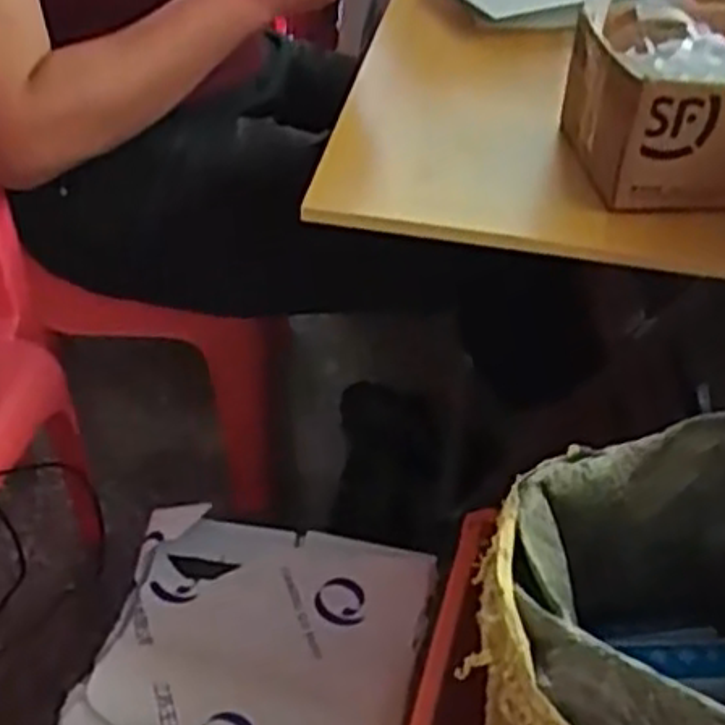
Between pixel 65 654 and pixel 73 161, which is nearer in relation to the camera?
pixel 73 161

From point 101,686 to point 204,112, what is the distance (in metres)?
0.53

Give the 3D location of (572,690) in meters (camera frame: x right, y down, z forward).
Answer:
(0.102, 0.159, 0.477)

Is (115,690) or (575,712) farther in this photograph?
(115,690)

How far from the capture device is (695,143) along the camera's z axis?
29.21 inches

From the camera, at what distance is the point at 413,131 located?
95.9cm

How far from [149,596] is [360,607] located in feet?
0.62

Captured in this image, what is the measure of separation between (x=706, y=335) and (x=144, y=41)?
0.62 meters

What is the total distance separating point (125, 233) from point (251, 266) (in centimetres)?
12.1

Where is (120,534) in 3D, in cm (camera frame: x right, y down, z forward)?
(-28.8, 20.6, 121.1)

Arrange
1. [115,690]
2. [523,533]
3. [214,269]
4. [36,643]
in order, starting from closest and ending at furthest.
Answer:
[523,533] < [115,690] < [214,269] < [36,643]

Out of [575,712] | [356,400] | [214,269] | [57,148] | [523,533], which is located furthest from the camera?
[356,400]

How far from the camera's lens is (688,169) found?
0.76 m

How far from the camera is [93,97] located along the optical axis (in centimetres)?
83.4

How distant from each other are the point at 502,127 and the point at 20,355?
1.682 feet

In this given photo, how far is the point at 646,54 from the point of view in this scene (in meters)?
0.80

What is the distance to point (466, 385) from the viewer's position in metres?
1.24

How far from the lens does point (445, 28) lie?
41.64 inches

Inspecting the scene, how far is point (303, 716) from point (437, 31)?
696mm

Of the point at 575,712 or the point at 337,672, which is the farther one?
the point at 337,672

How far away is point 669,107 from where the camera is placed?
0.72m

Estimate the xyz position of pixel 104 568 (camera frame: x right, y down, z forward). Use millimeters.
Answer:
(-297, 238, 1170)

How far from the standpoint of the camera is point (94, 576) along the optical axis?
1129 millimetres
